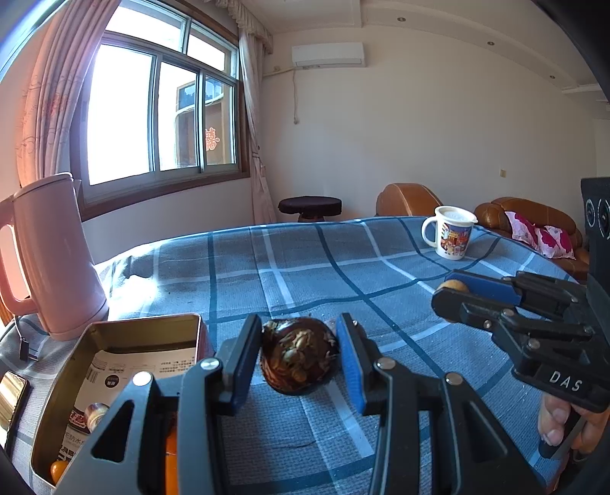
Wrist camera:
depth separation the open tin located at x=126, y=331 to point x=387, y=238 (m) = 0.267
the checked tablecloth located at x=381, y=274 depth estimate (m) = 0.376
camera range to point x=426, y=108 (m) = 1.813
spatial distance the open tin located at x=126, y=331 to the checked tablecloth located at x=381, y=274 (m) = 0.379
distance between point x=188, y=190 and point x=387, y=238 (m) = 1.423
